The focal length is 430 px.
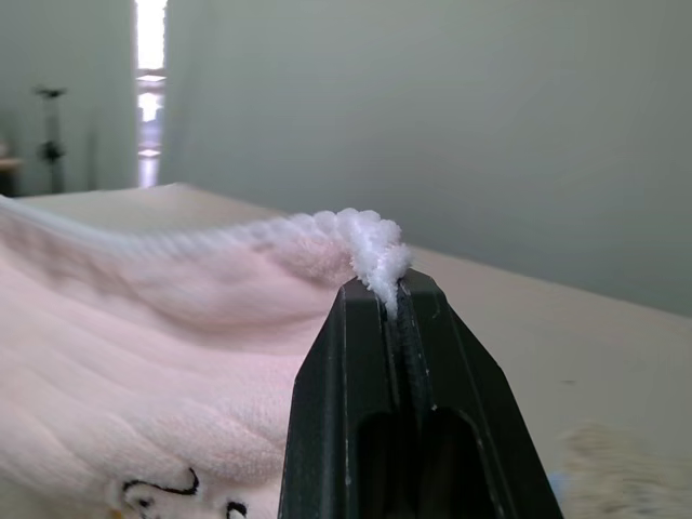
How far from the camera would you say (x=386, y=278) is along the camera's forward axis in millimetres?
87

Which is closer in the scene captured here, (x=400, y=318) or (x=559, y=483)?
(x=400, y=318)

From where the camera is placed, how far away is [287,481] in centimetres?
5.7

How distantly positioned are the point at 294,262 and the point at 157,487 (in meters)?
0.067

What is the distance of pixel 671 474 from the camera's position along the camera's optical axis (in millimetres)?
289

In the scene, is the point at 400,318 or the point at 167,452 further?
the point at 167,452

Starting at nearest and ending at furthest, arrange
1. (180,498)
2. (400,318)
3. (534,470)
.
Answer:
(534,470) → (400,318) → (180,498)

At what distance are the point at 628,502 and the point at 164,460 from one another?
0.290 meters

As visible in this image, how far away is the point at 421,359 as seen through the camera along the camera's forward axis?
6.6 cm

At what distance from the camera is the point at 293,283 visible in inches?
4.39

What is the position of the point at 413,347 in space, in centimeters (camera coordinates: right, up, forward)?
(1.2, -1.5, 6.9)

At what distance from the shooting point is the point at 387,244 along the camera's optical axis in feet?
0.315

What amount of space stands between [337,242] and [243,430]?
5.2 centimetres

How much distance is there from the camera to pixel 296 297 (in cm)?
11.3

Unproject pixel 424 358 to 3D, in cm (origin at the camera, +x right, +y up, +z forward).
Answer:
(1.3, -1.6, 6.5)

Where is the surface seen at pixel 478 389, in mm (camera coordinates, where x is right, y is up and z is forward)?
(21, -20, 64)

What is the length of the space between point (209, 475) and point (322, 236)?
0.213 ft

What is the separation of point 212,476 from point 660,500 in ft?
0.988

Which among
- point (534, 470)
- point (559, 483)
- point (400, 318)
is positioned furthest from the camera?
point (559, 483)

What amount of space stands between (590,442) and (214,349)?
0.308 m

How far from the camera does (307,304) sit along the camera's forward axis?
0.370ft

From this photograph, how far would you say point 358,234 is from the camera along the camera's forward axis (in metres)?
0.101
